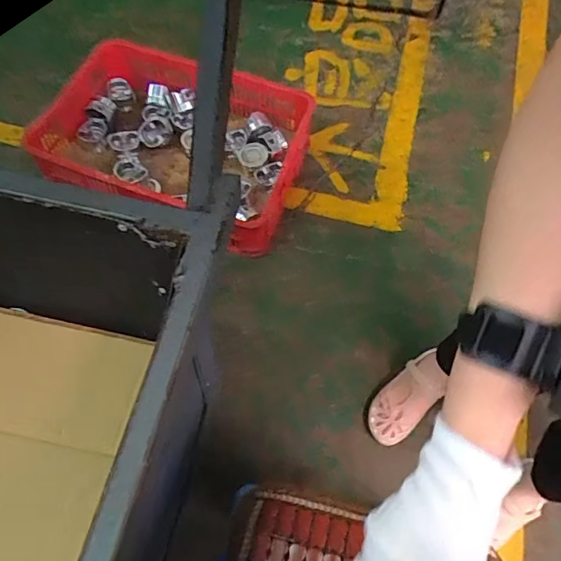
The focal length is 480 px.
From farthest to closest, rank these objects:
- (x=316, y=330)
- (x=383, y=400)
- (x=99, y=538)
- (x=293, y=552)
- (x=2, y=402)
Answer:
(x=316, y=330), (x=383, y=400), (x=2, y=402), (x=293, y=552), (x=99, y=538)

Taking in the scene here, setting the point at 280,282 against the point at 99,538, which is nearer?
the point at 99,538

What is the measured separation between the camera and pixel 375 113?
4.477 ft

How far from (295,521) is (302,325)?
639 millimetres

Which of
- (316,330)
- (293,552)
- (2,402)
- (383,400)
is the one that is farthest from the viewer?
(316,330)

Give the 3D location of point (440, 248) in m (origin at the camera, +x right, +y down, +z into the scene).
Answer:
(0.394, -0.079, 1.184)

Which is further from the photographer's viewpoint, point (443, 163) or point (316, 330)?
point (443, 163)

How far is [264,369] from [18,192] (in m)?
0.746

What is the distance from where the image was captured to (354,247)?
1205 mm

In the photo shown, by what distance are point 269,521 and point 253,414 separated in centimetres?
52.9

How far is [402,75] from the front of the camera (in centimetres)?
144.8

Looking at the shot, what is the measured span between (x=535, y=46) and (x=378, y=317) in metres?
1.101

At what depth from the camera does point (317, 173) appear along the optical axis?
1.290m

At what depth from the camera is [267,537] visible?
49.2 cm

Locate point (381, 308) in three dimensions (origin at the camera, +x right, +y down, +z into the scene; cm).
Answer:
(23.9, 6.6, 113.9)

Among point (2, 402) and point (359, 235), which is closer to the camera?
point (2, 402)

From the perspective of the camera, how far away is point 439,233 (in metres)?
1.213

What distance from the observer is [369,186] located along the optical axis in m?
1.285

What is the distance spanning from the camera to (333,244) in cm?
120.5

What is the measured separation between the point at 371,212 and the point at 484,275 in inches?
39.14

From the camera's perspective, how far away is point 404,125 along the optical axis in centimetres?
138.0

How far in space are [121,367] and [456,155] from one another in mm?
1074

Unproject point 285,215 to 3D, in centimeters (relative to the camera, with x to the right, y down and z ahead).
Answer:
(1.2, -16.6, 123.2)
